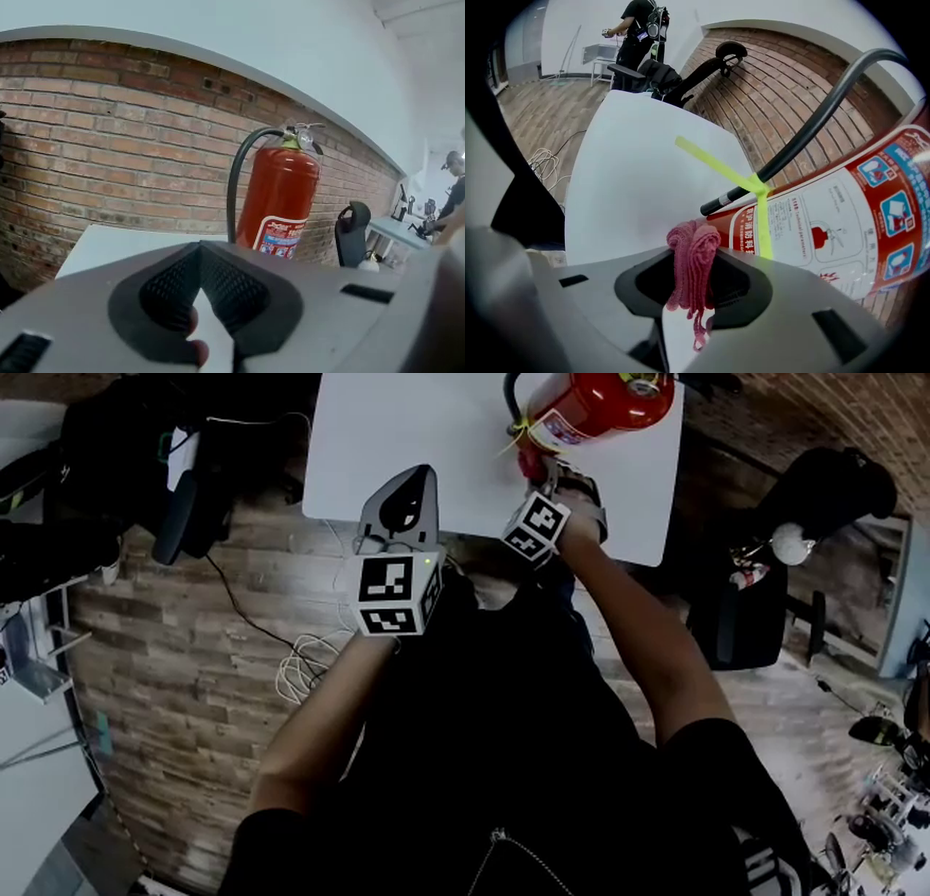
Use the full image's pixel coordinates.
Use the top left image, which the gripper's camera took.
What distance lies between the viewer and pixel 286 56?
1.589 ft

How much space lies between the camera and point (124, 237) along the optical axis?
0.50 metres

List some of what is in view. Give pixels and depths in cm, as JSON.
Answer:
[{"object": "brick wall", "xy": [104, 124], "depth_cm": 41.4}]

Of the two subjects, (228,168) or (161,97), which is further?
(228,168)

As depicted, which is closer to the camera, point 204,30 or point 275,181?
point 275,181

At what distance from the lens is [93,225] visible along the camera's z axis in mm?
481

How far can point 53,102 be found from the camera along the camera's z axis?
11.64 inches

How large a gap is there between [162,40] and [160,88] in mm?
171

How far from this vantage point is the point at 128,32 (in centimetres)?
26.4

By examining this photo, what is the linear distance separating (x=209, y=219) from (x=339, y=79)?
36.40 inches

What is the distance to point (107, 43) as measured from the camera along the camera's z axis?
1.039 feet

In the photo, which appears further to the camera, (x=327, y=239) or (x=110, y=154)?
(x=327, y=239)

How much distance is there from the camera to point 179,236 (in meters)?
0.64

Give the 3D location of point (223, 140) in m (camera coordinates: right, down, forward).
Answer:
(-0.031, -0.184, 0.631)

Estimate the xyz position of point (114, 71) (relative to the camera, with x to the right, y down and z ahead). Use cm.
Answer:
(-39.7, -39.6, 37.1)

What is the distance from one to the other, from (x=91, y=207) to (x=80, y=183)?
10.5cm

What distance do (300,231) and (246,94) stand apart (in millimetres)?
569

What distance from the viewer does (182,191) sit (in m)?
0.62
